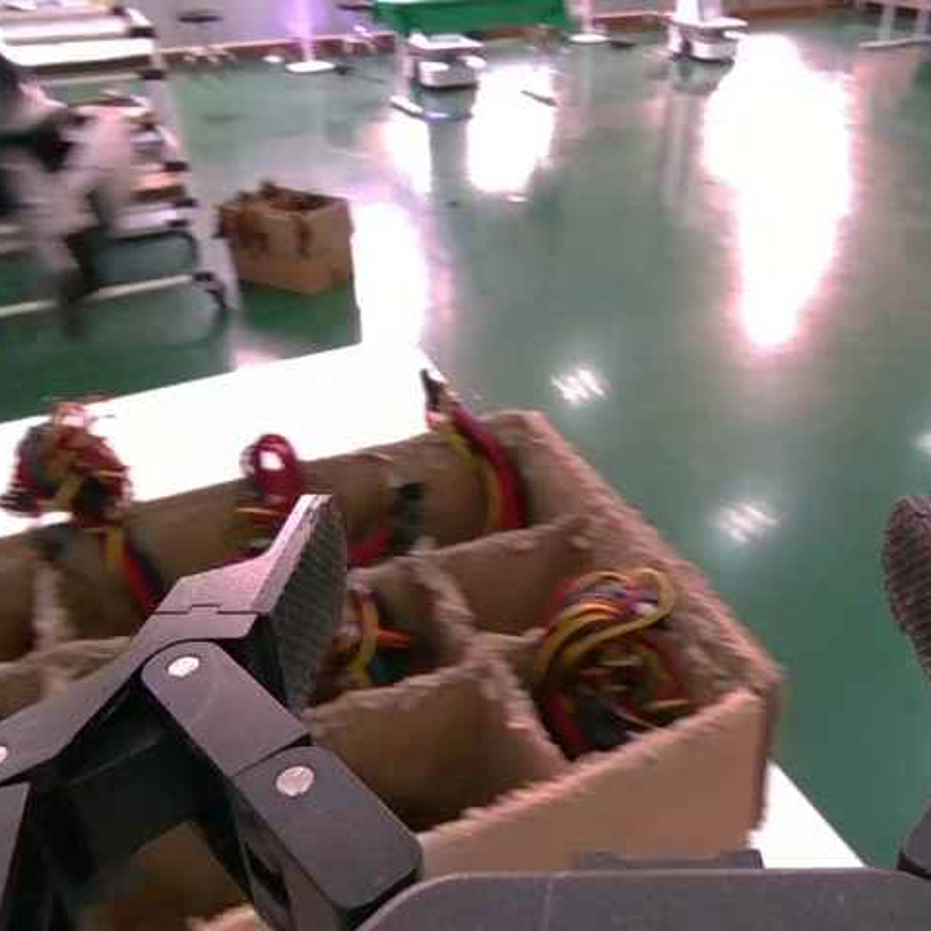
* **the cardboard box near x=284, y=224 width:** 46 centimeters
